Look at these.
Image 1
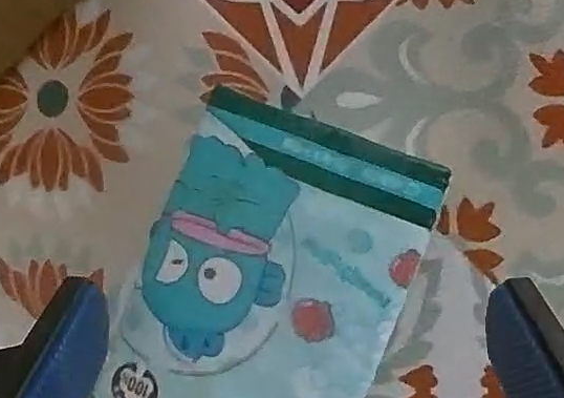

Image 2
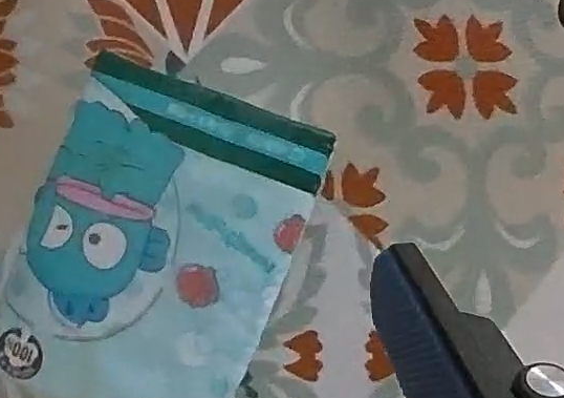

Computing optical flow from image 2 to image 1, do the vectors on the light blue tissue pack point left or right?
Right
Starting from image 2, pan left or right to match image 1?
Left
